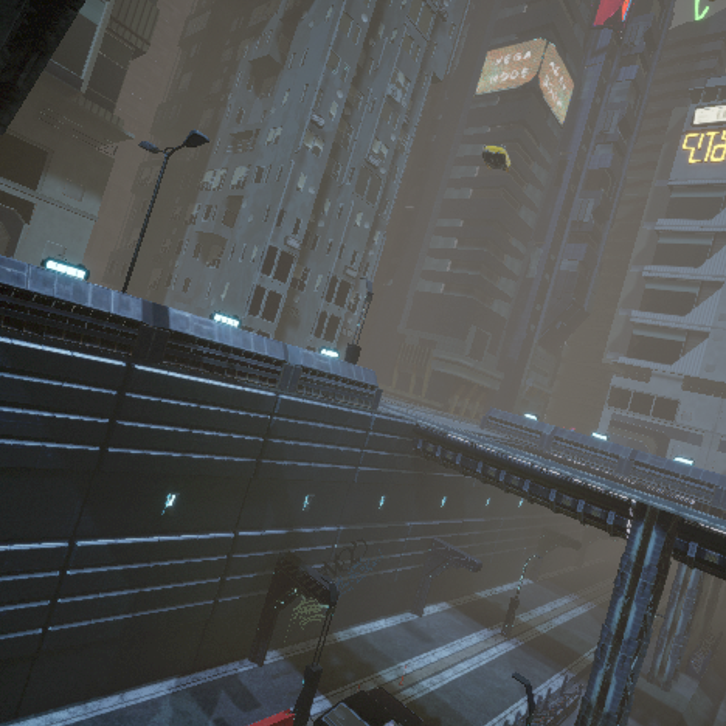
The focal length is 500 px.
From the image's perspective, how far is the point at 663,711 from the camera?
26.8 m

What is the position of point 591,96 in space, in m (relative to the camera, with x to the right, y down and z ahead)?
(29.12, -33.68, 60.60)

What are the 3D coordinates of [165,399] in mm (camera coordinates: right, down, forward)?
(-6791, 1293, 18142)

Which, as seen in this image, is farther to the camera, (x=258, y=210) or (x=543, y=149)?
(x=543, y=149)

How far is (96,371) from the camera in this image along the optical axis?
54.0ft

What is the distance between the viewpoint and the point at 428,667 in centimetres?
2553

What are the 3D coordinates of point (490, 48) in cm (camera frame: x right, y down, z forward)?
(1636, -3960, 6180)

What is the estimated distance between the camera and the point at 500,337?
61.3 meters

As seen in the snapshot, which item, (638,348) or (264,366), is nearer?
(264,366)

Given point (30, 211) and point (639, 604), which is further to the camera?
point (30, 211)

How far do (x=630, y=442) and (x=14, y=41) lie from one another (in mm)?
61080

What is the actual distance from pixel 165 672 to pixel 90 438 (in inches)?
415

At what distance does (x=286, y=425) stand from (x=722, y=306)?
2133 inches

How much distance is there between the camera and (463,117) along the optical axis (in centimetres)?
6172

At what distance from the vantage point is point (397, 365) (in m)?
59.7

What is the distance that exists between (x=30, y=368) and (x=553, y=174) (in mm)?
62632

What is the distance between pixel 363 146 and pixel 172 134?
20.0 m

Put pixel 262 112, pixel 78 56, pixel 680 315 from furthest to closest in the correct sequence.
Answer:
pixel 680 315 > pixel 262 112 > pixel 78 56

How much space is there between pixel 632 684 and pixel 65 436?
2419 centimetres

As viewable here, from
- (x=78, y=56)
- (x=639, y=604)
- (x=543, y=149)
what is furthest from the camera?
(x=543, y=149)

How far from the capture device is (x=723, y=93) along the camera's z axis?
5803cm

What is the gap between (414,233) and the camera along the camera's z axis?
60.5m

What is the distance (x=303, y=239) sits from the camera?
3955 centimetres
